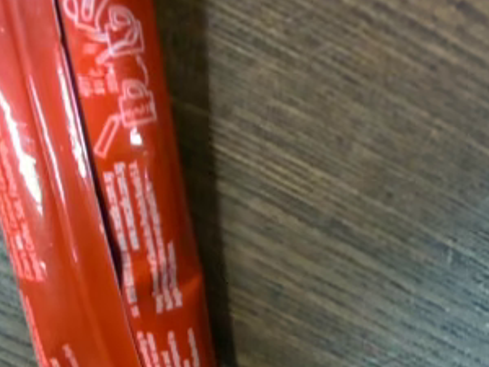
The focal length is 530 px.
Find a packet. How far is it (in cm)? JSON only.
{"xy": [51, 26], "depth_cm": 7.0}
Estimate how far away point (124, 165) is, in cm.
7.4
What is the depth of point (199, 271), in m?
0.083
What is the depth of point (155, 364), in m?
0.084
